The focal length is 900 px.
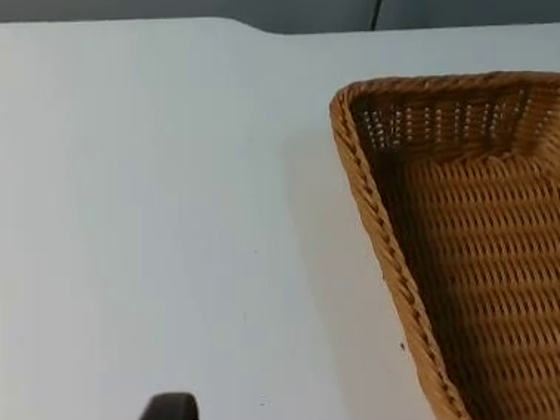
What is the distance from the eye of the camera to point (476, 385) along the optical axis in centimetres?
53.6

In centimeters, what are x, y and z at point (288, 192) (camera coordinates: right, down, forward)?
(0.6, -1.2, 63.8)

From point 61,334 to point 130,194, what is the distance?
4.82 inches

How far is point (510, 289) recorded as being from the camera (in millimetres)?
590

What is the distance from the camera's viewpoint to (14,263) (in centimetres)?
56.8

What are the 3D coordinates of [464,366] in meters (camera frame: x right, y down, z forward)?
(0.109, 0.092, 0.545)

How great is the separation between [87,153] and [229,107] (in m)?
0.118

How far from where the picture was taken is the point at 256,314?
0.563 m

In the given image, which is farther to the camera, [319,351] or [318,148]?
[318,148]

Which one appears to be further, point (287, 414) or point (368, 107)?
point (368, 107)

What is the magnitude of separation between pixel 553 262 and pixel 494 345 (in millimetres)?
87

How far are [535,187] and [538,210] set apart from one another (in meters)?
0.024

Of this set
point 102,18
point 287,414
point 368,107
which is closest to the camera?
point 287,414

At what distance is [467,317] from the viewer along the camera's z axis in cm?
57.0

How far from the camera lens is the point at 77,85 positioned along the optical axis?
694 mm

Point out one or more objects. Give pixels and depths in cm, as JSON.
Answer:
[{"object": "basket", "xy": [378, 212], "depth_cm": 55.2}]

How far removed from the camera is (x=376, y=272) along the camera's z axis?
0.597 m

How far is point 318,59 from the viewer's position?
29.40 inches
